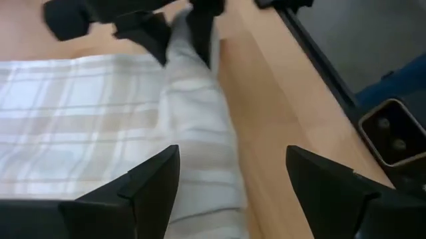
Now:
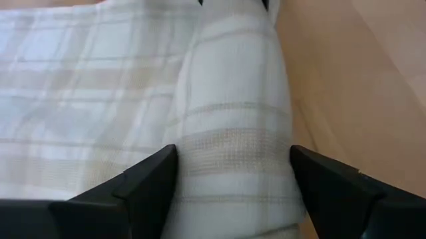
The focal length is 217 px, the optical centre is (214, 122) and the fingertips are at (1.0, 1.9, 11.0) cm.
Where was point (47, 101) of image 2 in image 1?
[28, 144]
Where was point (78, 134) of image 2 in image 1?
[61, 171]
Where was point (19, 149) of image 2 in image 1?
[5, 187]
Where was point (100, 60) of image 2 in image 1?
[76, 108]
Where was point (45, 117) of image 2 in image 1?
[28, 159]
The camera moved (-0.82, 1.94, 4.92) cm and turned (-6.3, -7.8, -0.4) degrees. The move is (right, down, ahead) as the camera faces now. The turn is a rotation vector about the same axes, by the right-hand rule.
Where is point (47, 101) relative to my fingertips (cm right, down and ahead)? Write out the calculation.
Same point in image 1: (28, 144)
Lens distortion: small
Corrected for the turn = (28, 144) rotated by (6.3, 7.8, 0.4) degrees = (75, 118)
Parallax in x = 75 - 47 = 28 px
Pixels from centre = 75 - 214 = -139 px
Depth = (focal length × move right - pixels from centre × move ahead) / parallax = (217 × (-0.82) - (-139) × 4.92) / 28 = (-177.94 - (-683.88)) / 28 = 505.94 / 28 = 18.1 cm
Right of the camera ≈ -14.2 cm
Down from the camera ≈ -1.8 cm
Offset = (right, down, depth) - fingertips = (-14.2, -1.8, 18.1) - (1.0, 1.9, 11.0) = (-15.2, -3.7, 7.1) cm
If I closed now, would that point be between the fingertips? no
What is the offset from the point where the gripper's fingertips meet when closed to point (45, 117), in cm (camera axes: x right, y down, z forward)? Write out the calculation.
Same point in image 1: (28, 159)
Lens distortion: small
Corrected for the turn = (28, 159) rotated by (6.3, 7.8, 0.4) degrees = (76, 131)
Parallax in x = 76 - 45 = 31 px
Pixels from centre = 76 - 214 = -138 px
Depth = (focal length × move right - pixels from centre × move ahead) / parallax = (217 × (-0.82) - (-138) × 4.92) / 31 = (-177.94 - (-678.96)) / 31 = 501.02 / 31 = 16.2 cm
Right of the camera ≈ -12.9 cm
Down from the camera ≈ -0.3 cm
Offset = (right, down, depth) - fingertips = (-12.9, -0.3, 16.2) - (1.0, 1.9, 11.0) = (-13.9, -2.2, 5.2) cm
If I closed now, would that point be between the fingertips? no
